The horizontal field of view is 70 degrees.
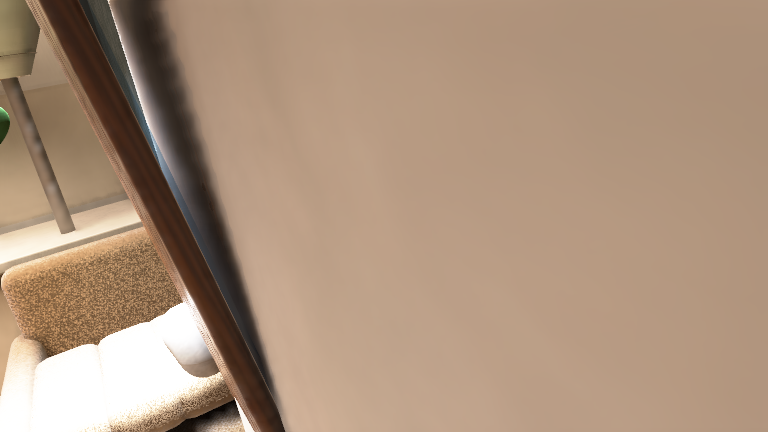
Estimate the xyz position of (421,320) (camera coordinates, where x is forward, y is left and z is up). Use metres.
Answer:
(0.317, -0.022, -0.060)

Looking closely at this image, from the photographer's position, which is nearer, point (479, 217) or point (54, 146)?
point (479, 217)

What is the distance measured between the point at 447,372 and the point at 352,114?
0.154 m

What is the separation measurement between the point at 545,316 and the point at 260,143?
336 millimetres

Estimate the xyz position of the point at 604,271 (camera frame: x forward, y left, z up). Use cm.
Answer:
(18.4, -7.4, -1.9)

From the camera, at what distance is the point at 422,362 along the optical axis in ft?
1.096

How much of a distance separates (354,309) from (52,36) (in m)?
0.629

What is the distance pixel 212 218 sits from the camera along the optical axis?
836mm

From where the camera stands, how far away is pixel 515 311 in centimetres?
23.5

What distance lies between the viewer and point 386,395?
40.8cm

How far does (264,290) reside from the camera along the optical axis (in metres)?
0.670

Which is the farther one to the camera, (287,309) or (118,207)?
(118,207)

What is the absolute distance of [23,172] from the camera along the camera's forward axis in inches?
105.90

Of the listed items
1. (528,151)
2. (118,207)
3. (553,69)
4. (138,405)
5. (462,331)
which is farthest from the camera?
(118,207)

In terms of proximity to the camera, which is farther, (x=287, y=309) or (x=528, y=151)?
(x=287, y=309)

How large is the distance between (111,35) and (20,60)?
48.2 centimetres

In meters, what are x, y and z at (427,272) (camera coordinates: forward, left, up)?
(0.292, -0.023, -0.030)

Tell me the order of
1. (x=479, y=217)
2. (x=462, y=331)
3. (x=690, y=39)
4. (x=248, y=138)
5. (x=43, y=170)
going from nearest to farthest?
(x=690, y=39), (x=479, y=217), (x=462, y=331), (x=248, y=138), (x=43, y=170)

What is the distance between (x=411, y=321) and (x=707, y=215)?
20.6cm

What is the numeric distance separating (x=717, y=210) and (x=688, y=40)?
0.145ft

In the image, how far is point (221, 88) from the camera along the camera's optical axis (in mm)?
545

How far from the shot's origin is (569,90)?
0.567 feet

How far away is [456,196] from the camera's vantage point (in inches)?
9.68
